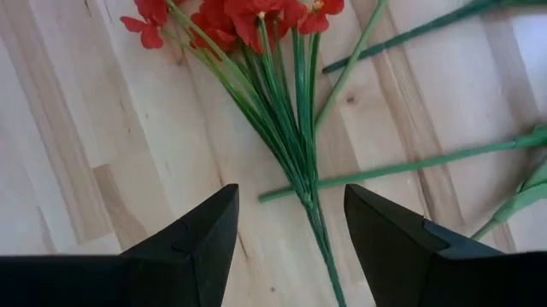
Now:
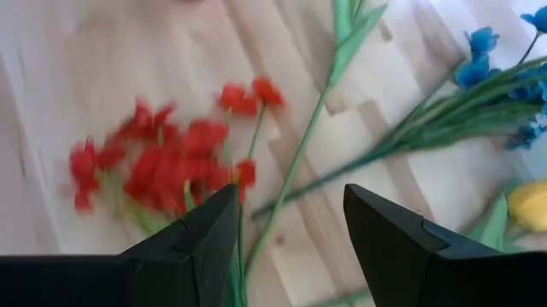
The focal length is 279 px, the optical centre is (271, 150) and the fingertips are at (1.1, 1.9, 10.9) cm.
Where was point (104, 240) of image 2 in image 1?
[173, 84]
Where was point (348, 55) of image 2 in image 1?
out of view
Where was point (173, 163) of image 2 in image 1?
out of view
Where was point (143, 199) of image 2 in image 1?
[213, 30]
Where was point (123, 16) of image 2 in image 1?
out of view
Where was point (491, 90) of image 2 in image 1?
out of view
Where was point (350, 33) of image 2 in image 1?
out of view
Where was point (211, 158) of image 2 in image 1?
out of view
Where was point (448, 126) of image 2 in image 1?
out of view
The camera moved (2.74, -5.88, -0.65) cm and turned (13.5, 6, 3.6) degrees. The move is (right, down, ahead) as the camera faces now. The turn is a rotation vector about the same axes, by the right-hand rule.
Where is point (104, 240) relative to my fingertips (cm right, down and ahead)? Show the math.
In image 1: (173, 84)
Lens distortion: small
With the camera's turn undone = (173, 84) rotated by (-13.5, -6, -3.6) degrees = (140, 157)
Parallax in y = 157 - 240 = -83 px
Pixels from centre = 157 - 150 = 7 px
Depth = (focal length * move down - pixels from centre * move ahead) / parallax = (279 * (-5.88) - 7 * (-0.65)) / (-83) = (-1640.52 - (-4.55)) / (-83) = -1635.97 / (-83) = 19.7 cm
Right of the camera: about -11.9 cm
Down from the camera: about 6.5 cm
From the fingertips = (right, down, depth) - fingertips = (-11.9, 6.5, 19.7) - (1.1, 1.9, 10.9) = (-13.0, 4.6, 8.8) cm
Between the fingers? no
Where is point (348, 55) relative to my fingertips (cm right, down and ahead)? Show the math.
In image 1: out of view, so can't triangulate
Estimated depth: about 23.0 cm
Right of the camera = (x - centre x) * depth / focal length = (348 - 271) * 23.0 / 279 = 6.3 cm
Down from the camera = (y - centre y) * depth / focal length = (55 - 150) * 23.0 / 279 = -7.8 cm
From the fingertips = (right, down, depth) - fingertips = (6.3, -7.8, 23.0) - (1.1, 1.9, 10.9) = (5.2, -9.7, 12.1) cm
Between the fingers? no
